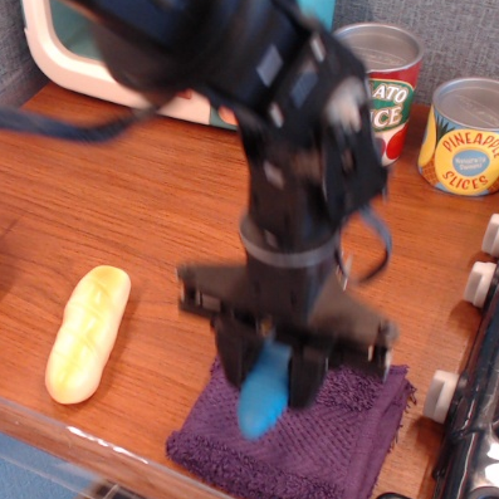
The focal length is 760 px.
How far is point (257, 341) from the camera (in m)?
0.38
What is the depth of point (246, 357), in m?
0.37
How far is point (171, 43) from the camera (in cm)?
17.5
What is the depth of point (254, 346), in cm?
37.7
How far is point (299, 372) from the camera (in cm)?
34.6
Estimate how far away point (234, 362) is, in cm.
36.4
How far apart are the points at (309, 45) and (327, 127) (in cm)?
3.3
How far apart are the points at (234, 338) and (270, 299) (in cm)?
3.5
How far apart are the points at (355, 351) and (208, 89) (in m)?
0.17
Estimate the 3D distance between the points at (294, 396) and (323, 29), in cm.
19.5
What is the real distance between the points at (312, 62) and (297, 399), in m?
0.19
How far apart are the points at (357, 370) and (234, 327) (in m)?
0.06
